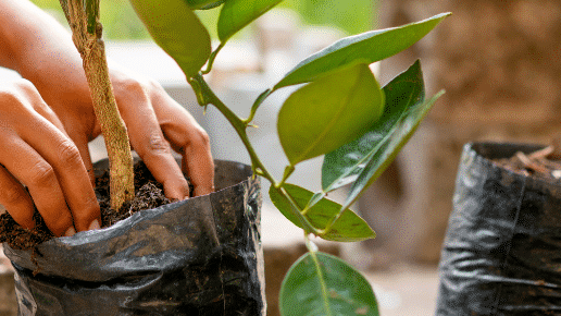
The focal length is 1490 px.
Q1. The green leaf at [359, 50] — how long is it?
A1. 11.0 cm

